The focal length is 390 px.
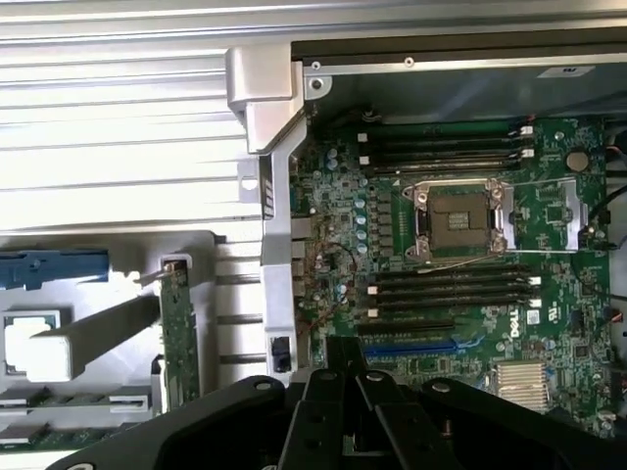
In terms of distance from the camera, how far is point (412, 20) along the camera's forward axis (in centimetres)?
36.3

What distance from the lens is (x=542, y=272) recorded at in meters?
0.359

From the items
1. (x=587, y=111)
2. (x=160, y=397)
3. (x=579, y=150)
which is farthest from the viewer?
(x=579, y=150)

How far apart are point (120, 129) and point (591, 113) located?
0.441 meters

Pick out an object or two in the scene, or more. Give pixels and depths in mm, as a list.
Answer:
- motherboard (461,244): 358 mm
- ram (72,398): 369 mm

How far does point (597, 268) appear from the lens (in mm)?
358

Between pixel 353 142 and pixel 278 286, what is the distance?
19.5 centimetres

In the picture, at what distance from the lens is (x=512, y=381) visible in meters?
0.359

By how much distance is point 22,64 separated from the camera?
0.379m

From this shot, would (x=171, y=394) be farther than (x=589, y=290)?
No

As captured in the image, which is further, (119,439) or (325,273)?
(325,273)

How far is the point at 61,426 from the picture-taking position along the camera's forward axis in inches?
14.66

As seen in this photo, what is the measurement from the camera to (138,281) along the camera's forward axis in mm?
262

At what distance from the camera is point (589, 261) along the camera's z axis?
0.358 m

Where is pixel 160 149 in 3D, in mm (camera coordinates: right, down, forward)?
(-150, -89, 378)

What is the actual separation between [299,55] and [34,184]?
0.323 meters

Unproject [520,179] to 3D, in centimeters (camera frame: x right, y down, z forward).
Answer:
(19.4, -5.6, 35.7)

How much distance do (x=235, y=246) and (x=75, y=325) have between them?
0.517ft
